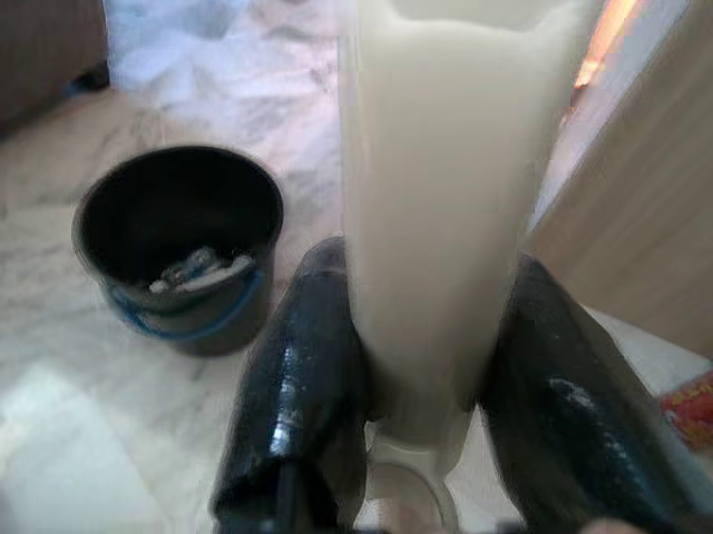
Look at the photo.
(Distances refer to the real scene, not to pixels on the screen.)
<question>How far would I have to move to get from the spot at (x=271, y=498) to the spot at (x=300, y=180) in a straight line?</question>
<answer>1.041m.</answer>
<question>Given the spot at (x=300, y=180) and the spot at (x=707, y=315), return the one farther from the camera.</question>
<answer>The spot at (x=300, y=180).</answer>
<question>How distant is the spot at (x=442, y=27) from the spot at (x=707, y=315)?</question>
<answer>1.026m.</answer>
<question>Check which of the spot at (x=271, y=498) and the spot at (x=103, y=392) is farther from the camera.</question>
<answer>The spot at (x=103, y=392).</answer>
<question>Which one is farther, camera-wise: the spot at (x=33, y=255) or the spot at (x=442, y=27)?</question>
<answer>The spot at (x=33, y=255).</answer>
